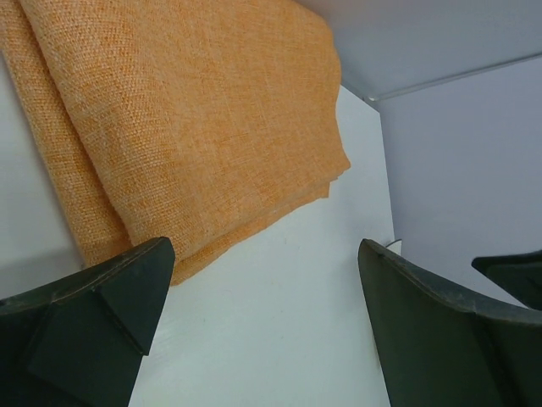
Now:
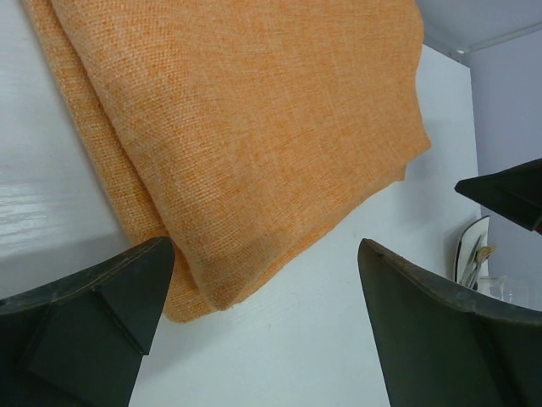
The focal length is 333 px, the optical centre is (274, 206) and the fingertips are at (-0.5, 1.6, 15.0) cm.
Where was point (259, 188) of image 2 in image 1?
[199, 170]
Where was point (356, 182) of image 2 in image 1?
[286, 185]
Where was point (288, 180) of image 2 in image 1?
[225, 171]
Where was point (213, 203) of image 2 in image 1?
[158, 169]
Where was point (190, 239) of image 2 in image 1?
[133, 202]
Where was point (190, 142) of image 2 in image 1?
[138, 110]
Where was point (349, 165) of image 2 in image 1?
[280, 170]
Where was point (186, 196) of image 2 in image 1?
[131, 159]
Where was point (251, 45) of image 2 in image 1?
[194, 48]
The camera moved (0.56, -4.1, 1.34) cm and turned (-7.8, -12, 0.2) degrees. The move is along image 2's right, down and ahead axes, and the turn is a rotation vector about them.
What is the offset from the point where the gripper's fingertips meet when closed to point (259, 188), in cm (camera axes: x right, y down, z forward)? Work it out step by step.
Match in image 1: (199, 170)
Lens distortion: small
With the camera's turn undone = (199, 170) rotated by (7.8, 12, -0.2) degrees = (269, 125)
Disparity in y = 125 - 188 = -63 px
Pixels from centre = 125 - 206 = -81 px
Depth = (focal length × move down - pixels from centre × move ahead) / disparity = (333 × (-4.1) - (-81) × 1.34) / (-63) = (-1365.3 - (-108.54)) / (-63) = -1256.76 / (-63) = 19.9 cm
Right of the camera = (x - centre x) × depth / focal length = (259 - 274) × 19.9 / 333 = -0.9 cm
Down from the camera = (y - centre y) × depth / focal length = (188 - 206) × 19.9 / 333 = -1.1 cm
Offset = (right, down, depth) - fingertips = (-0.9, -1.1, 19.9) - (-0.5, 1.6, 15.0) = (-0.4, -2.7, 4.9) cm
Is that point where the fingertips would close? no
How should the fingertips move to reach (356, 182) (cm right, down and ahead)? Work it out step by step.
Match in image 1: (286, 185)
Lens distortion: small
With the camera's turn undone = (286, 185) rotated by (7.8, 12, -0.2) degrees = (358, 137)
Disparity in y = 137 - 182 = -45 px
Pixels from centre = 137 - 206 = -69 px
Depth = (focal length × move down - pixels from centre × move ahead) / disparity = (333 × (-4.1) - (-69) × 1.34) / (-45) = (-1365.3 - (-92.46)) / (-45) = -1272.84 / (-45) = 28.3 cm
Right of the camera = (x - centre x) × depth / focal length = (356 - 274) × 28.3 / 333 = 7.0 cm
Down from the camera = (y - centre y) × depth / focal length = (182 - 206) × 28.3 / 333 = -2.0 cm
Offset = (right, down, depth) - fingertips = (7.0, -2.0, 28.3) - (-0.5, 1.6, 15.0) = (7.5, -3.6, 13.3) cm
Is that point where the fingertips would close? no
